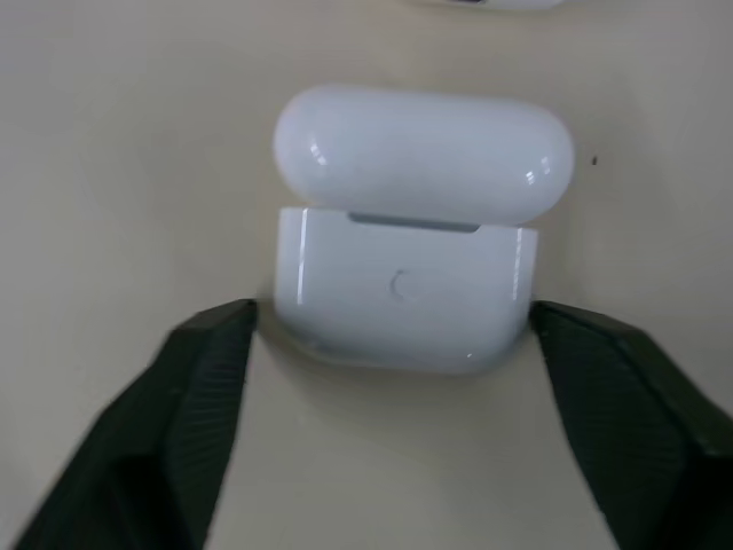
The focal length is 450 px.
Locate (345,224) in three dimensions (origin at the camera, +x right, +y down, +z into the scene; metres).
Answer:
(-0.004, -0.010, 0.084)

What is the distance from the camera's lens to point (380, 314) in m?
0.084

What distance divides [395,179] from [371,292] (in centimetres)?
2.1

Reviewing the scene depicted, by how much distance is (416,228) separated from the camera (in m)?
0.084

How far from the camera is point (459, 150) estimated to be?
74 mm

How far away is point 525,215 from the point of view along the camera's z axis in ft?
0.256

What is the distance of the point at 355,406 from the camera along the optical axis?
92 mm

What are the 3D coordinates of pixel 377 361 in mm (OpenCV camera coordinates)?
(2, 17, 87)

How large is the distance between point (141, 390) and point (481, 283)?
0.059 meters

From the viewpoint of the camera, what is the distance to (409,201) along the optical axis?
3.02 inches

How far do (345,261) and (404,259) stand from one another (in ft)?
0.036

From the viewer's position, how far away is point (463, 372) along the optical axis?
0.286 feet

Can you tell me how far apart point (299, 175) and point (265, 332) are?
36 mm

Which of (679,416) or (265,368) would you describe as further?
(265,368)

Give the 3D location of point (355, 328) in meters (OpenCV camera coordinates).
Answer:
(-0.002, 0.010, 0.085)

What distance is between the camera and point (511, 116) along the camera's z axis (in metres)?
0.076

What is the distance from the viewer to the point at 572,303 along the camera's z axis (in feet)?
0.314

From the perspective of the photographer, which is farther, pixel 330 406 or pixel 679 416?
pixel 330 406

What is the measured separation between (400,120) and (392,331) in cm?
3.7

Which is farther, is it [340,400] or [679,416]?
[340,400]

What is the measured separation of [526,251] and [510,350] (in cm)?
1.9
